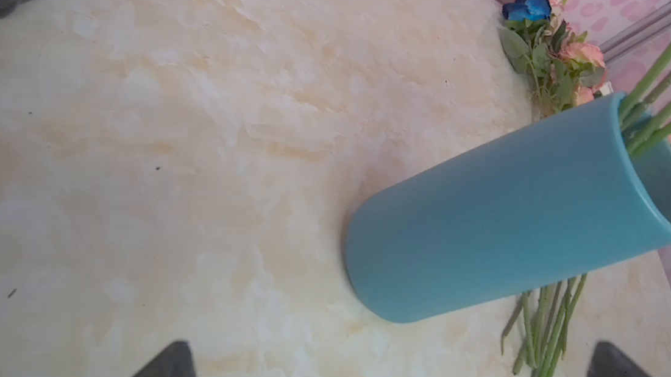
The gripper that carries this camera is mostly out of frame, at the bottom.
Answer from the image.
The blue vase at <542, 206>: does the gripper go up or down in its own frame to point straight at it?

Shift down.

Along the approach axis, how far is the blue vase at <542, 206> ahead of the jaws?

About 10.4 cm along the axis.

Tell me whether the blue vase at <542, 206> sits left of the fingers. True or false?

False.

